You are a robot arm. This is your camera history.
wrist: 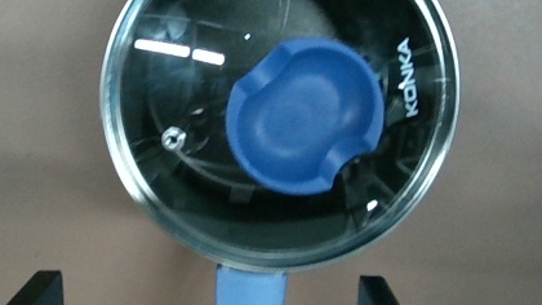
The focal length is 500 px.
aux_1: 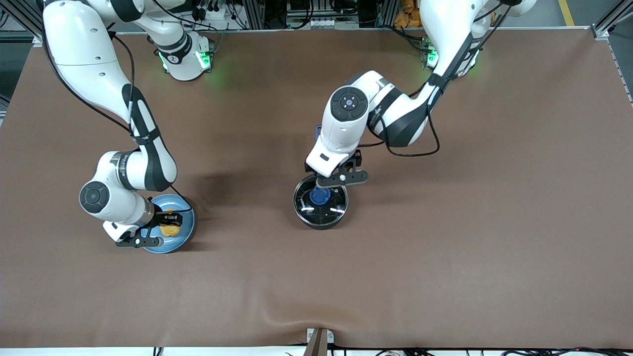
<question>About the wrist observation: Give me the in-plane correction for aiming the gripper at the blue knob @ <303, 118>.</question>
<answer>0.034 meters right and 0.058 meters up</answer>
